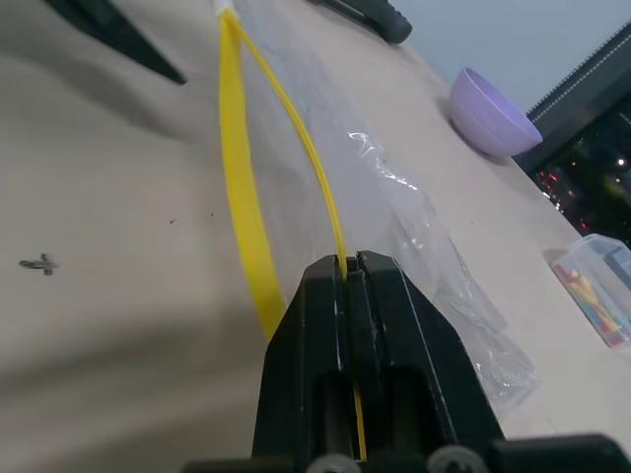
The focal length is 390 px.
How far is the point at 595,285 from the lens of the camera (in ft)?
1.19

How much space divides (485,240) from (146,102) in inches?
10.36

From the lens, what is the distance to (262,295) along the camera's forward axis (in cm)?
12.8

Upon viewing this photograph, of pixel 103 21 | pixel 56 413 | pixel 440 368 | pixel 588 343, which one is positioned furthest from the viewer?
pixel 588 343

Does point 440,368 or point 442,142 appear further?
point 442,142

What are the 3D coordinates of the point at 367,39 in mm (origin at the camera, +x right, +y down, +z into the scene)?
(71, -244, 485)

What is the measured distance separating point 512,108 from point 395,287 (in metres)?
0.52

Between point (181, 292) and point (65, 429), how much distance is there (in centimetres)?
4.9

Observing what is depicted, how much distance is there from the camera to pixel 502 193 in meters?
0.42

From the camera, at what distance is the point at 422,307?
71 mm

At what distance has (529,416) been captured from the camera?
19.5 cm

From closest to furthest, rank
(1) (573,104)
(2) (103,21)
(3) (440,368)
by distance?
(3) (440,368)
(2) (103,21)
(1) (573,104)

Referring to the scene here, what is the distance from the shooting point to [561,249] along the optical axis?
428 mm

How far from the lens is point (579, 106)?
2.139 ft

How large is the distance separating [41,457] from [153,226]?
73 millimetres

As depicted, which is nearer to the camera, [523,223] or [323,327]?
[323,327]

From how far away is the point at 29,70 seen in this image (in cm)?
14.2

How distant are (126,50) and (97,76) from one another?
2.2 centimetres

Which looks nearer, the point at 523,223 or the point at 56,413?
the point at 56,413

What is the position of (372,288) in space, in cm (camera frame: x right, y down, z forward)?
(1.2, 1.0, 7.6)

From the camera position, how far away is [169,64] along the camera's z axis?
159 millimetres

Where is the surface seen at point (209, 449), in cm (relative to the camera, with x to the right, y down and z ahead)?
(-2.7, 5.8, 10.5)

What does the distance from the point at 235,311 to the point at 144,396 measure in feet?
0.13
